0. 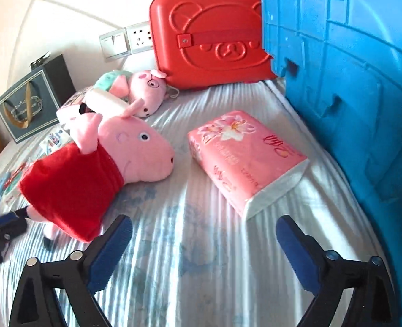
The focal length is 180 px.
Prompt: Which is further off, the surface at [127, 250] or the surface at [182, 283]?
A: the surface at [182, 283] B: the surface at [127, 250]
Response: B

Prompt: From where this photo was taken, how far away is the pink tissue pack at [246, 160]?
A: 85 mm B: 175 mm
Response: B

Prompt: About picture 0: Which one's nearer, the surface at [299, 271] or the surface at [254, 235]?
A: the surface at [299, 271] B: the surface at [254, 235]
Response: A

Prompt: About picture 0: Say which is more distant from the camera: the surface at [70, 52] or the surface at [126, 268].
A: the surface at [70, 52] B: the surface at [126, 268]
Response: A

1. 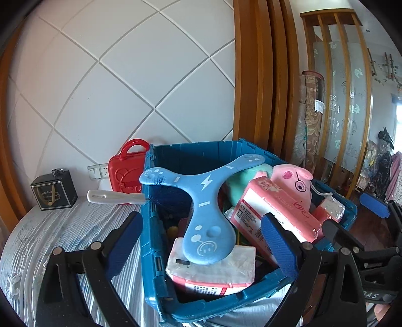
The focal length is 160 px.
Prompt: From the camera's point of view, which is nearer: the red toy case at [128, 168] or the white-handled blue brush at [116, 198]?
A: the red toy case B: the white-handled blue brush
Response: B

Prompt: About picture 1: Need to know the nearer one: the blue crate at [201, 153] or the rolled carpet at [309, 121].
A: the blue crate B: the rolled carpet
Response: A

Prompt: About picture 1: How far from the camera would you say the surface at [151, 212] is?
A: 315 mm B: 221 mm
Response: B

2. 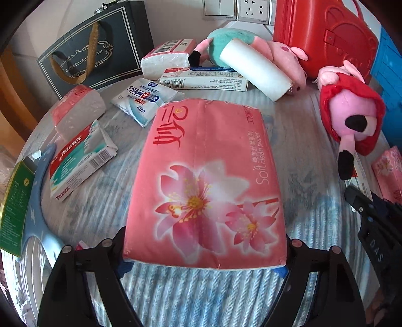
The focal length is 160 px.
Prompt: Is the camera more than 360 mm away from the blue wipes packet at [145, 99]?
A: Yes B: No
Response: B

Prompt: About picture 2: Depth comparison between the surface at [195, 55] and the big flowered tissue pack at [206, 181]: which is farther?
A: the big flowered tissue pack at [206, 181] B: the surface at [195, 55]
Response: B

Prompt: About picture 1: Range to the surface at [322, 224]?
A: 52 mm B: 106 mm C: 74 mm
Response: B

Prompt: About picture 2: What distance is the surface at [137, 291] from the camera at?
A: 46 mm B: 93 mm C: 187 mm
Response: B

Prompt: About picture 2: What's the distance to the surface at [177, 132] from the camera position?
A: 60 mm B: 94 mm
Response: B

